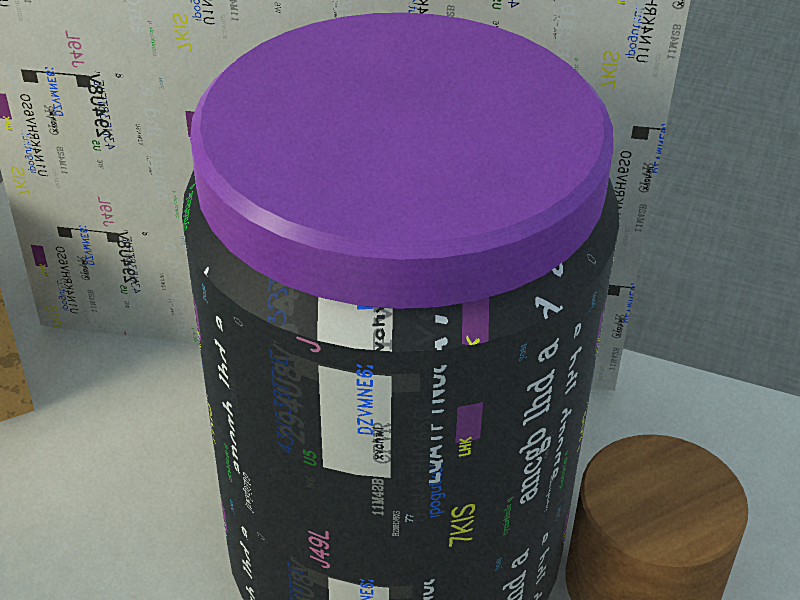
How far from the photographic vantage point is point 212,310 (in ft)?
0.75

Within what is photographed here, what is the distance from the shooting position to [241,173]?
213 millimetres

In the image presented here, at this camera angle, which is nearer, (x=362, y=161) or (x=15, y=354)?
(x=362, y=161)

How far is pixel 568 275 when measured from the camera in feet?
0.72

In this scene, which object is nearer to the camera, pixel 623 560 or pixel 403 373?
pixel 403 373

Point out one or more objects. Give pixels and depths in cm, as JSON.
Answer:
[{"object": "cylinder", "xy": [655, 523], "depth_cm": 27.9}]

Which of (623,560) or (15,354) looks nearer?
(623,560)

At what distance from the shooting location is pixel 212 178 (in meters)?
0.21

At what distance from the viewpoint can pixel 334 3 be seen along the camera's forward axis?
0.28 metres

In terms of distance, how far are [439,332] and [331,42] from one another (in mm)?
71

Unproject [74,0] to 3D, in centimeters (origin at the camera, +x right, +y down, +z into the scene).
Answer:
(-7.9, -7.3, 29.5)

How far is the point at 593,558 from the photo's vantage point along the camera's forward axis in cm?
28.5

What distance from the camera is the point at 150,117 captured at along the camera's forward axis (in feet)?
1.03

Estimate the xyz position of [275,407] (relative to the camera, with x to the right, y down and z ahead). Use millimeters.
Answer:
(-23, 20, 229)

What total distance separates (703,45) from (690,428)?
0.22 m

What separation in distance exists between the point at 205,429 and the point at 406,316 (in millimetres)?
151

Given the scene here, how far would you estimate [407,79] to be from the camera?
0.773 ft

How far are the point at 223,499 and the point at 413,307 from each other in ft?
0.32
